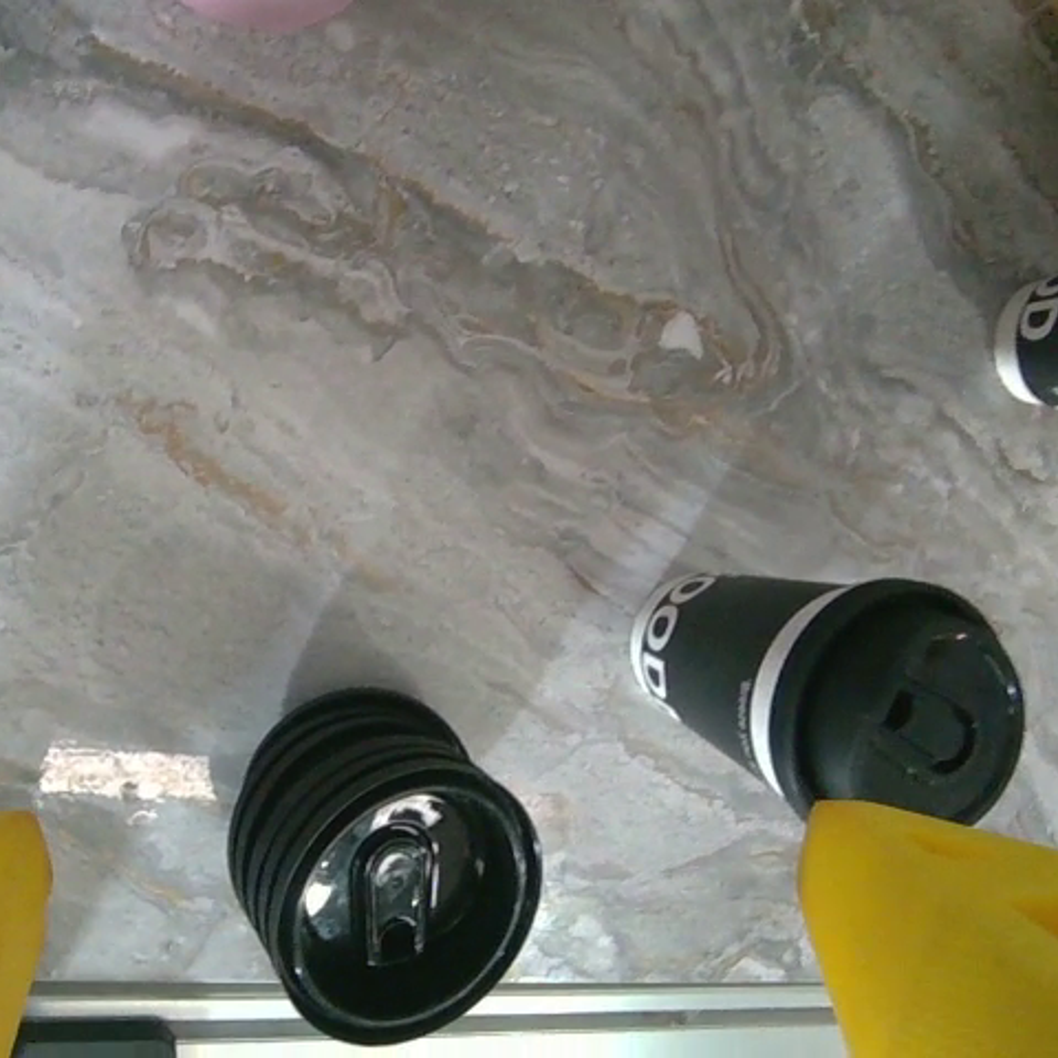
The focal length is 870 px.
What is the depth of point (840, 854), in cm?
8.5
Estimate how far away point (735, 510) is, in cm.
38.5
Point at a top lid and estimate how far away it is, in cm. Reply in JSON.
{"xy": [913, 715], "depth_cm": 25.7}
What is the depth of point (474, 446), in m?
0.346
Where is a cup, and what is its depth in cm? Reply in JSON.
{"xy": [860, 693], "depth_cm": 25.4}
